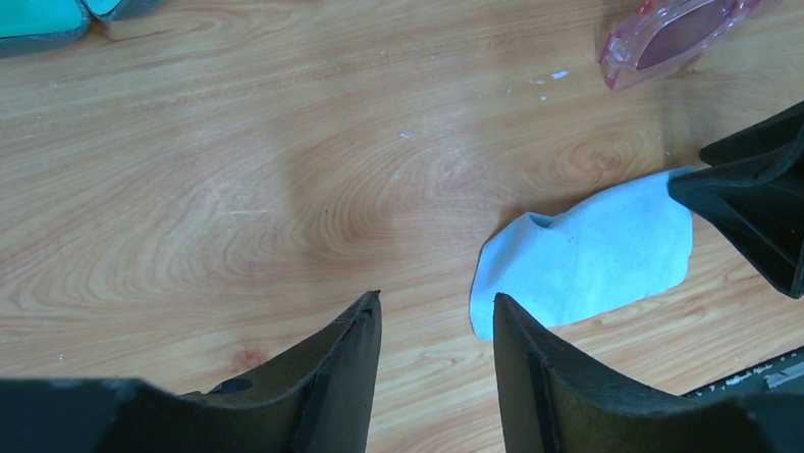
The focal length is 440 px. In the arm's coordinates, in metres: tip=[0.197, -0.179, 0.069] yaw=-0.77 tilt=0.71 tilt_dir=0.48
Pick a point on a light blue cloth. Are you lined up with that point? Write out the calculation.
Light blue cloth: pixel (577, 262)
Spot straight below the gripper: (400, 255)
Offset right in the image ≈ 0.090 m
Offset up in the image ≈ -0.006 m
Image right, in the arm's axes = (cos(yaw), sin(yaw)) = (cos(-0.77), sin(-0.77)) = (0.718, -0.696)
Image up, in the arm's axes = (-sin(yaw), cos(yaw)) = (0.696, 0.718)
Move = offset right · image right + offset up · image up = 0.090 · (0.718, -0.696) + (-0.006) · (0.696, 0.718) = (0.060, -0.067) m
Goal = tip + move = (0.197, -0.179) + (0.060, -0.067) = (0.257, -0.246) m
Length of the move = √(0.060² + (-0.067)²) = 0.090 m
Lined up (within 0.02 m)? 0.090 ≥ 0.02, so no
